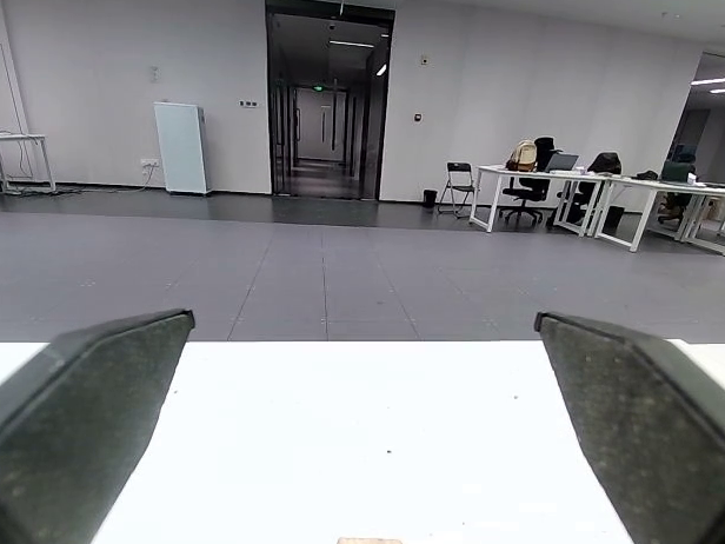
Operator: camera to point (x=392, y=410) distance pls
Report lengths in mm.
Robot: Looks like 313 mm.
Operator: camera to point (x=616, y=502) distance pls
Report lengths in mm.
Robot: Looks like 66 mm.
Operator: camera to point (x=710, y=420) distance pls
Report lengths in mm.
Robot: Looks like 48 mm.
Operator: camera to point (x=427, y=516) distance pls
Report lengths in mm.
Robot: Looks like 222 mm.
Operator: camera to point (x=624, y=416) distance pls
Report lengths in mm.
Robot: Looks like 64 mm.
